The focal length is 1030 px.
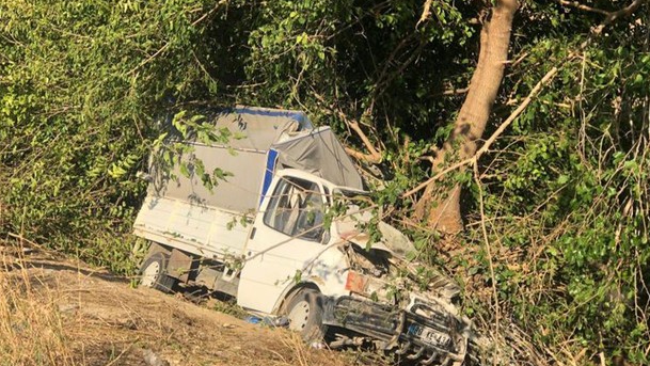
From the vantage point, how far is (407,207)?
34.3 feet

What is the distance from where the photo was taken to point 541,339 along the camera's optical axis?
28.2 ft

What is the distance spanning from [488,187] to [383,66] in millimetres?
2343

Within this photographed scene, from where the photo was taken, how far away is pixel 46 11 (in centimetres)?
1330

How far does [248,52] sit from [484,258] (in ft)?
17.4

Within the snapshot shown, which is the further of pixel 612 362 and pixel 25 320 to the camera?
pixel 612 362

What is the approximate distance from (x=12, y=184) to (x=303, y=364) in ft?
24.8

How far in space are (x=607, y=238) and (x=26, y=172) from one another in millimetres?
8435

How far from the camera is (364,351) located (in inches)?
372

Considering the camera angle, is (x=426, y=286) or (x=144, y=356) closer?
(x=144, y=356)

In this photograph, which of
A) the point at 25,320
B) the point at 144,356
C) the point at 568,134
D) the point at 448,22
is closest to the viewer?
the point at 25,320

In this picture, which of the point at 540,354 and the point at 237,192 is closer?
the point at 540,354

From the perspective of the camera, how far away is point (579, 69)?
31.5 ft

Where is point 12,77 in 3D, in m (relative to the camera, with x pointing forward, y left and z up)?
(13.63, 4.15, 1.40)

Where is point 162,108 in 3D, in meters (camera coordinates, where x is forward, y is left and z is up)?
(13.37, 2.11, 0.97)

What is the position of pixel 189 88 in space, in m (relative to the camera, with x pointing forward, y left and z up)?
(13.09, 1.73, 1.21)

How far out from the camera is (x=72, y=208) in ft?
44.4

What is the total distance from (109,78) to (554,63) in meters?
5.19

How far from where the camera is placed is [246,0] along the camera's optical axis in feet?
40.9

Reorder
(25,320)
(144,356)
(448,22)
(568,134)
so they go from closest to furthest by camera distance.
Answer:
1. (25,320)
2. (144,356)
3. (568,134)
4. (448,22)

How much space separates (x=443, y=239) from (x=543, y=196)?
1080mm

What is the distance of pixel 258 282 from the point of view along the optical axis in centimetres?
1112

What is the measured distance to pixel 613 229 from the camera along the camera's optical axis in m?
7.86
